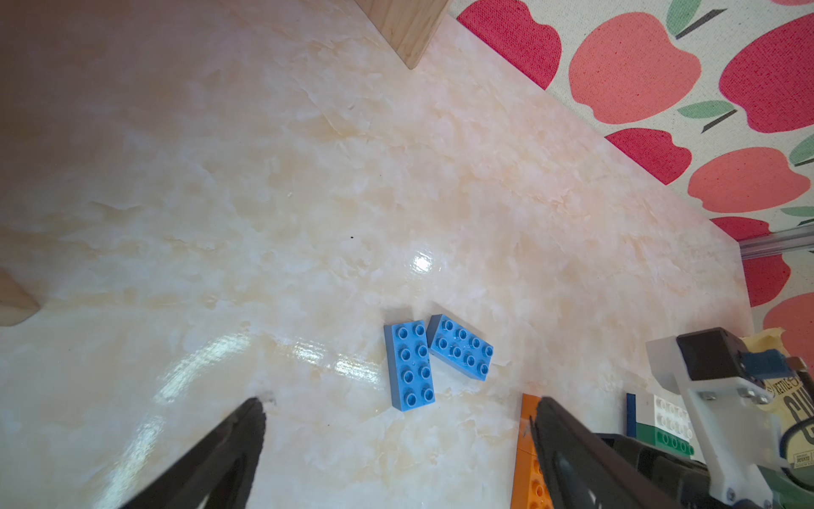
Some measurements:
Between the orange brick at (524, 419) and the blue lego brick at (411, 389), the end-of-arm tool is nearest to the blue lego brick.
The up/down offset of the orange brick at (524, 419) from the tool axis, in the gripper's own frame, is 187 mm down.
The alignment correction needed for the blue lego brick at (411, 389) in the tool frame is 7 mm to the right and 112 mm down.
